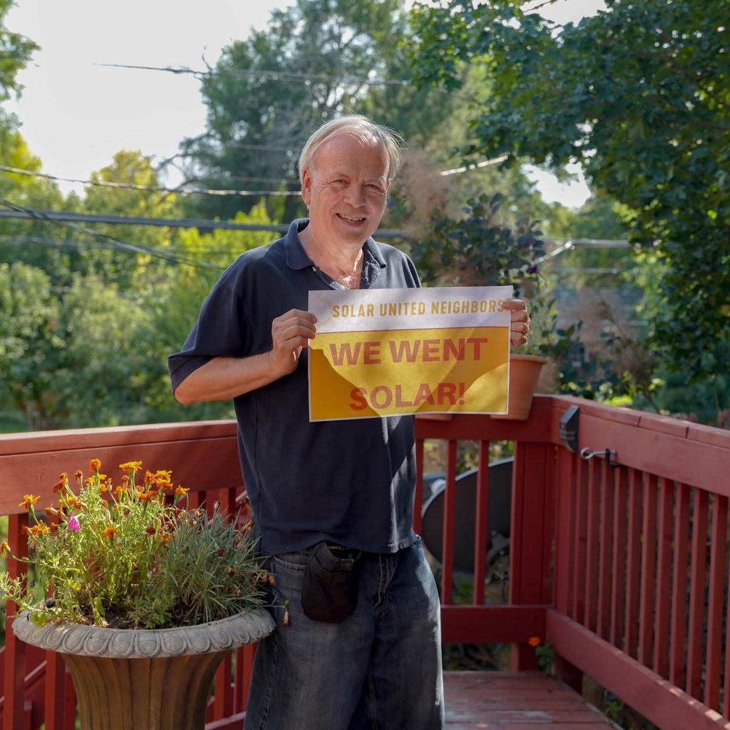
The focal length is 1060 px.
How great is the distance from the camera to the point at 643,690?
3.17m

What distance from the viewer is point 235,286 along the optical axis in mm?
1985

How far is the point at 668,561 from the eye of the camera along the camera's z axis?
123 inches

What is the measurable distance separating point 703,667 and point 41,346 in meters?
29.7

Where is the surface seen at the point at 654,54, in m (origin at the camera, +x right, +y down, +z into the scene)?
(1.41, -1.51, 5.15)

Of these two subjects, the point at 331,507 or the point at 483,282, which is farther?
the point at 483,282

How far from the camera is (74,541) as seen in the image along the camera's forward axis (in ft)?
6.64

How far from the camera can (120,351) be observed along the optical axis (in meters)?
30.3

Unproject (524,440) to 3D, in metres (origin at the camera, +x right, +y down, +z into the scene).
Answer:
(0.58, 0.28, 3.86)

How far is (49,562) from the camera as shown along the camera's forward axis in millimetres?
1996

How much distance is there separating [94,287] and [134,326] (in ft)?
8.11

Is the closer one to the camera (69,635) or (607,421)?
(69,635)

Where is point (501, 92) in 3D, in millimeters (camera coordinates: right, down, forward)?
(796, -1585, 6165)

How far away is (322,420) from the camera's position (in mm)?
1972

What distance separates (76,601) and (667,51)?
14.3 ft

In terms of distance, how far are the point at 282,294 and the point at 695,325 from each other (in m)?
4.43

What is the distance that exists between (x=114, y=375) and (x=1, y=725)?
28.0m

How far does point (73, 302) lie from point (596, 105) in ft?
93.0

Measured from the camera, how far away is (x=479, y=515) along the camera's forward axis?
12.9 feet

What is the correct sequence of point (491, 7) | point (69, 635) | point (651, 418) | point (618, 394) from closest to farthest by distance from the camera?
point (69, 635) → point (651, 418) → point (491, 7) → point (618, 394)

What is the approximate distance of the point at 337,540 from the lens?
200 centimetres

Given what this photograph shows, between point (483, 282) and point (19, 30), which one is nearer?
point (483, 282)

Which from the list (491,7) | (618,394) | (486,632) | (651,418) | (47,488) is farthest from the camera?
(618,394)
